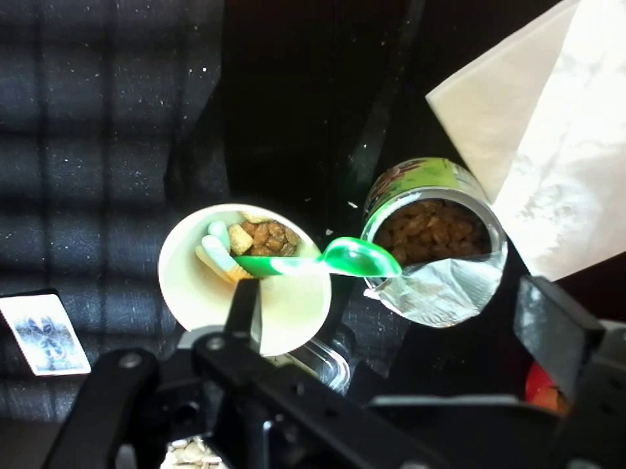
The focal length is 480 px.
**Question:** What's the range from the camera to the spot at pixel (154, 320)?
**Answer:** 41.7 centimetres

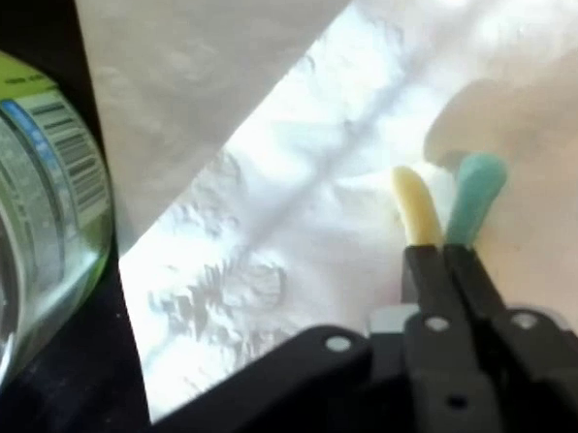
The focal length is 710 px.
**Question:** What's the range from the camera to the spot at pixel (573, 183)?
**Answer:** 18.0 centimetres

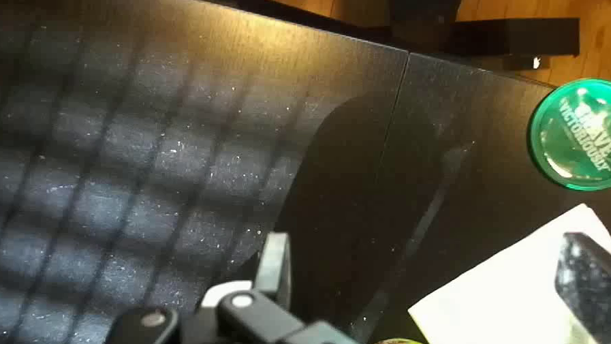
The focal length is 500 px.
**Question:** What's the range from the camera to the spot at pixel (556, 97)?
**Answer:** 39.1 centimetres

